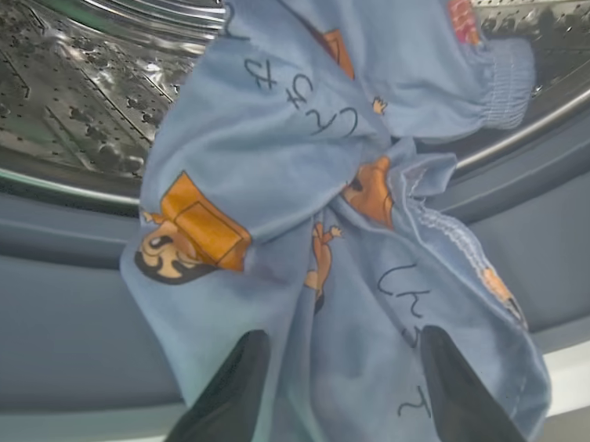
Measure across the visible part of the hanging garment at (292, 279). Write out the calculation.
Real size ≈ 10.9 cm
Opposite edges: (124, 279), (502, 279)
Size in the image = 502 - 124 = 378 px
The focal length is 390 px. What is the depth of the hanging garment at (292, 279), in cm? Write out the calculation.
Depth = focal length × real size / size in the image = 390 × 10.9 / 378 = 11.2 cm
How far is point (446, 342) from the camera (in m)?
0.09
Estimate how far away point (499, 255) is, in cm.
14.3
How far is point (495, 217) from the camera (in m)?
0.15
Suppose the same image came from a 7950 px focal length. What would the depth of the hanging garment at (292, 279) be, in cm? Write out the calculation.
Depth = focal length × real size / size in the image = 7950 × 10.9 / 378 = 229.2 cm
